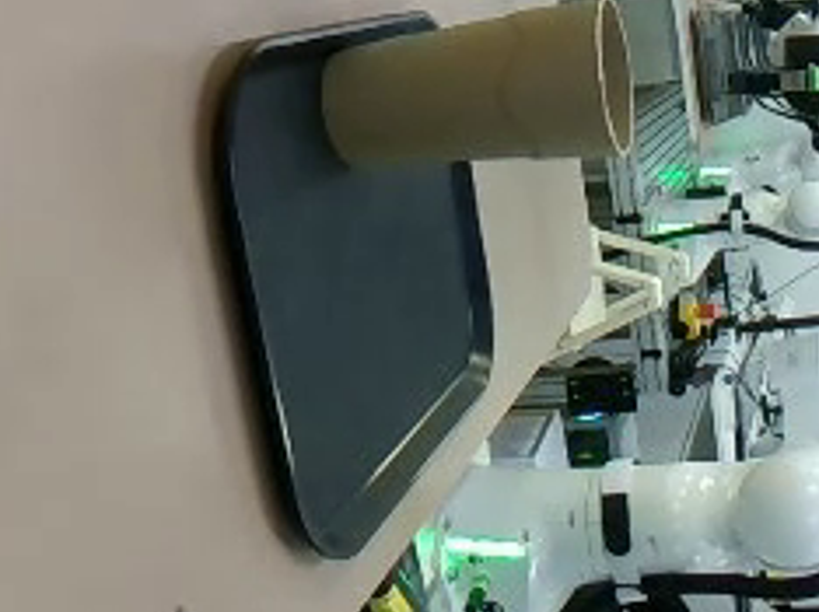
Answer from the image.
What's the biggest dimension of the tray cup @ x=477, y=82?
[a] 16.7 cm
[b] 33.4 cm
a
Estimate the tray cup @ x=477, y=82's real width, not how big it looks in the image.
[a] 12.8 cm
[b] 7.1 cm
b
